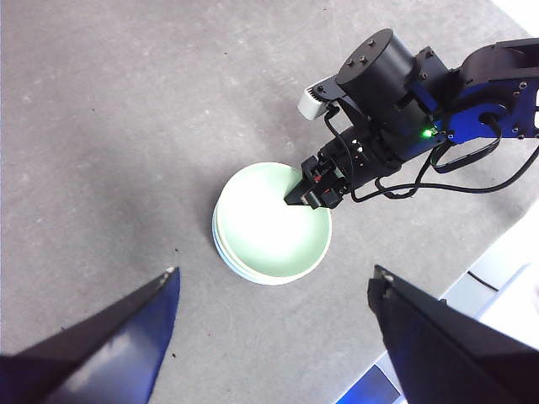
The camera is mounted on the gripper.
Are my fingertips within 17cm of the top green bowl seen at 271,222? Yes or no?
Answer: no
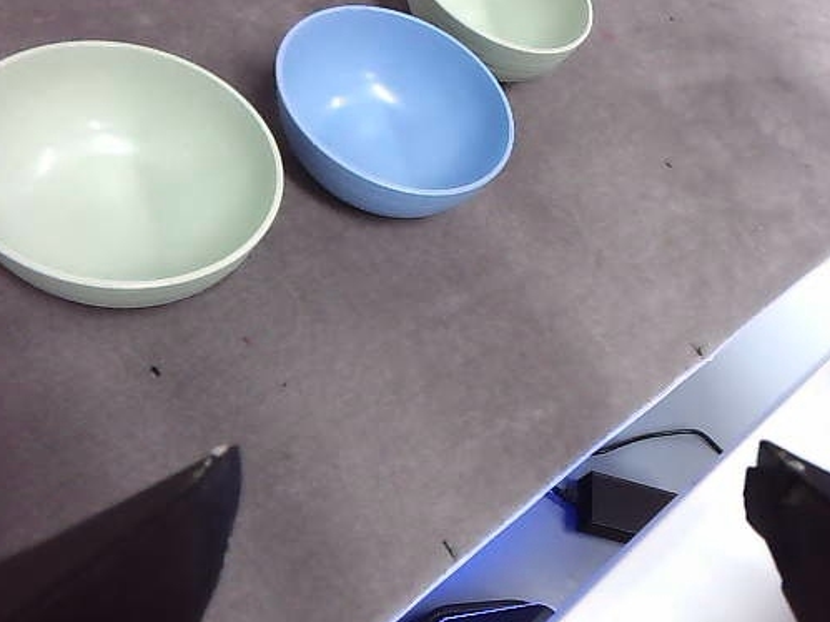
Are my fingertips within 90cm of the blue bowl seen at 390,107? Yes or no?
Answer: yes
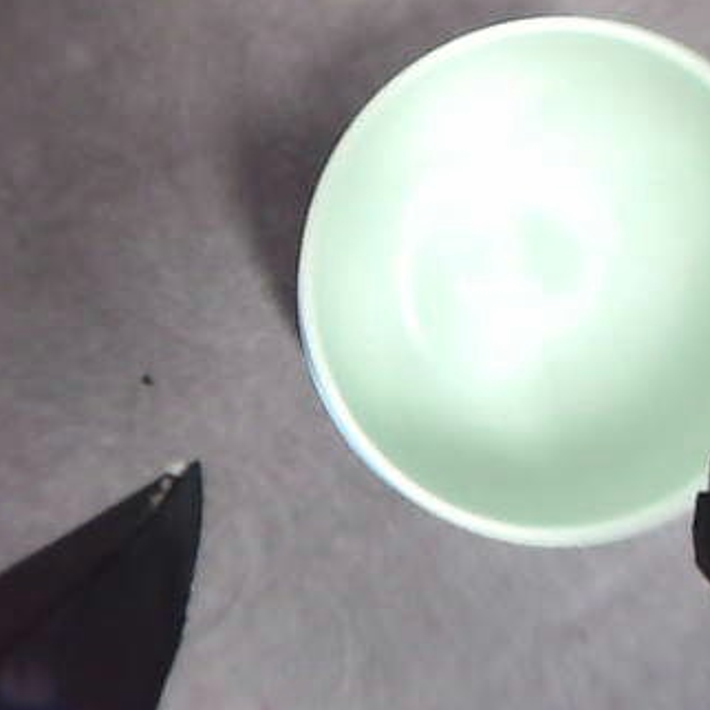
Are my fingertips within 10cm of the top green bowl seen at 558,281? Yes or no?
Answer: no
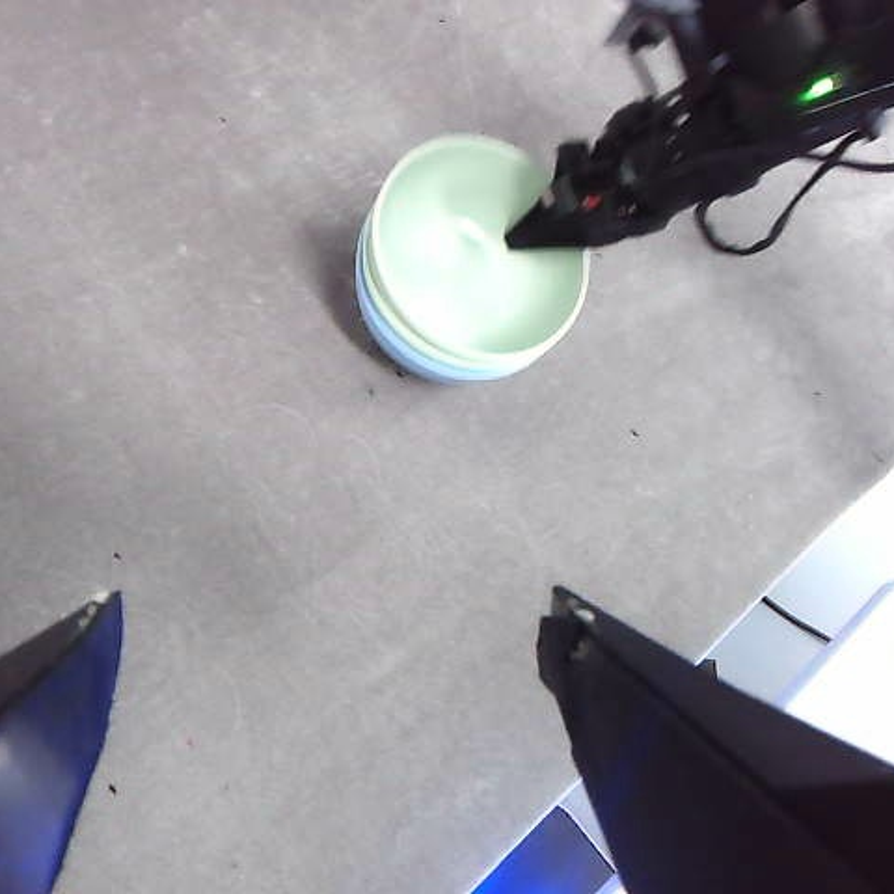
Are my fingertips within 69cm of the stacked bowls seen at 477,261? Yes or no?
Answer: yes
